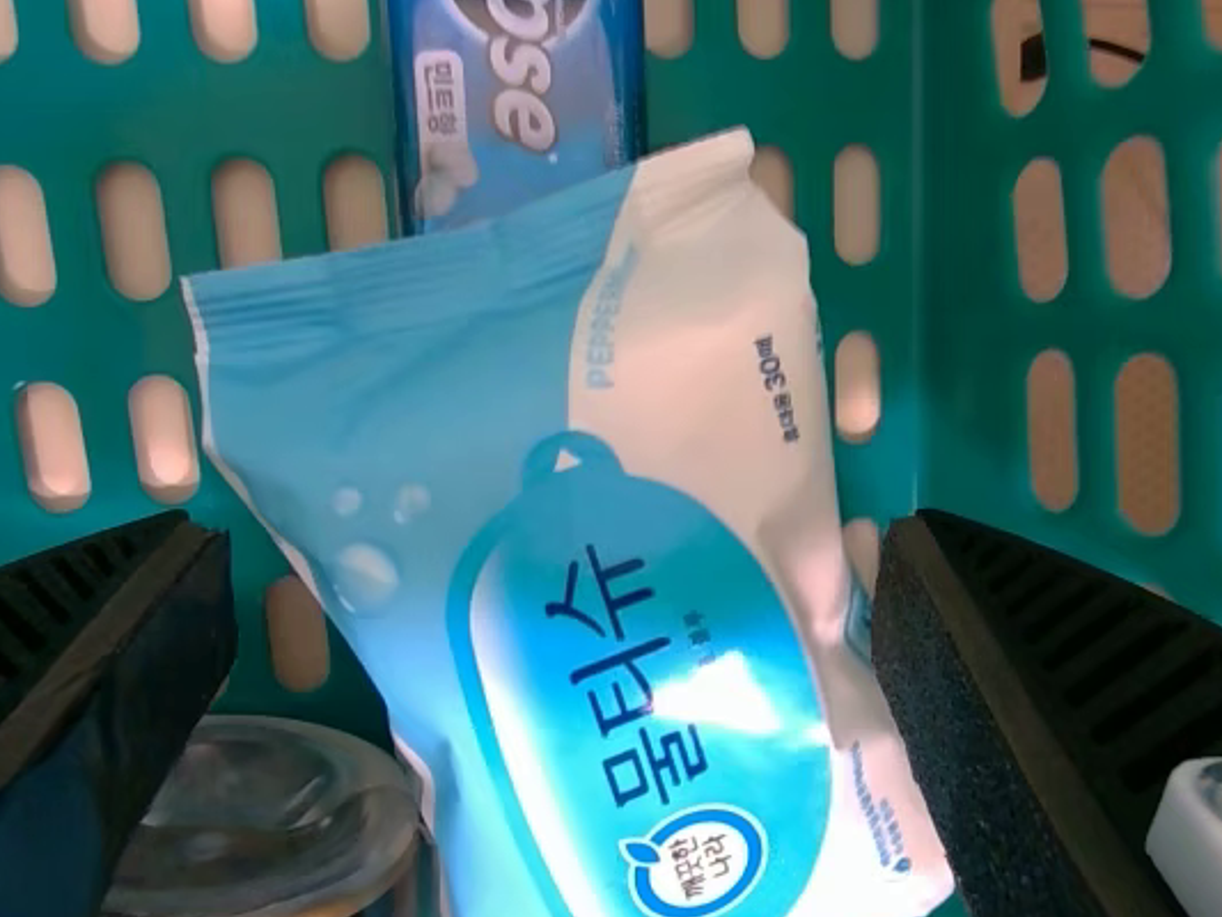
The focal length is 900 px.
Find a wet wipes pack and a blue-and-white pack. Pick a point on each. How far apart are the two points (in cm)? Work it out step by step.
Wet wipes pack: at (526, 436), depth ≈ 12.2 cm
Blue-and-white pack: at (514, 14), depth ≈ 13.0 cm
Offset across the image ≈ 6.2 cm
Depth offset = 13.0 − 12.2 = 0.8 cm
Distance = √(offset across the image² + depth offset²) = √(6.2² + 0.8²) = 6.3 cm
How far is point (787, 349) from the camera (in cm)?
13.0
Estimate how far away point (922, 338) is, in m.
0.173
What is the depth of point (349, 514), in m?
0.121
